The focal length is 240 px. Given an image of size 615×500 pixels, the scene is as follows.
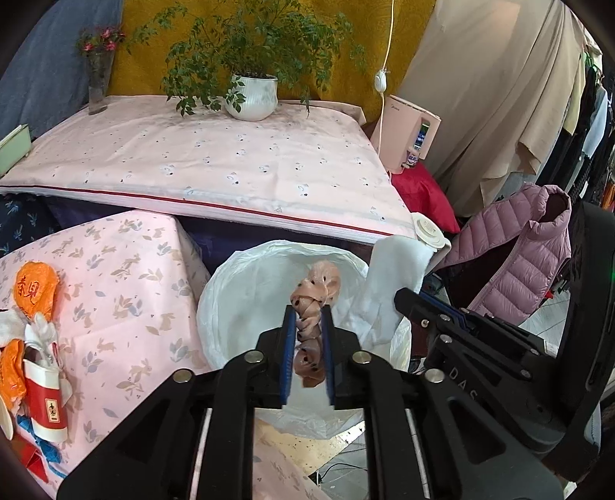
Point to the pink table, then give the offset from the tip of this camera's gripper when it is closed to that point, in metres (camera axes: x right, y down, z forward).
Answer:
(127,277), offset (-0.240, 0.002, 0.114)

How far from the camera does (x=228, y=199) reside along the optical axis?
1.127ft

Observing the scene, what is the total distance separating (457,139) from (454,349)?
1.05 metres

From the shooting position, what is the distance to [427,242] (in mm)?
574

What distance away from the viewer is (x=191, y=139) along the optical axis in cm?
46.6

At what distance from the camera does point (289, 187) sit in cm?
39.6

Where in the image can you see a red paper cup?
(44, 400)

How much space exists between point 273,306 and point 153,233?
9.33 inches

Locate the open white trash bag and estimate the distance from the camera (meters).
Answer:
(246, 292), 0.327 meters

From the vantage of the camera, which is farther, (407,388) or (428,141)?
(428,141)

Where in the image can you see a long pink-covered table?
(215, 162)

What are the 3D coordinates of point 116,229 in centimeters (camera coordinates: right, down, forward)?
(-31.3, -3.3, 29.1)

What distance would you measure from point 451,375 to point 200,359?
0.751 ft

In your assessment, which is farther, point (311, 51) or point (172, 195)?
point (311, 51)

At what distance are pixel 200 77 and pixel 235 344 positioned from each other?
61.5 centimetres

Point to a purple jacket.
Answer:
(518,250)

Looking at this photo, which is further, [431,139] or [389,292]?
[431,139]

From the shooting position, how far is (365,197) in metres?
0.44

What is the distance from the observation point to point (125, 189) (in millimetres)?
307

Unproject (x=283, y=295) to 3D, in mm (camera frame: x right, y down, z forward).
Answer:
(-42, 77, 392)

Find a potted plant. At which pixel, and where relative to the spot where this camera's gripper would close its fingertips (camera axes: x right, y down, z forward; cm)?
[253, 96], offset (-15.0, -45.4, 40.8)

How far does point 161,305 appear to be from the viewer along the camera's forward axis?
0.24 meters

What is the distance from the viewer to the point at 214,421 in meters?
0.05
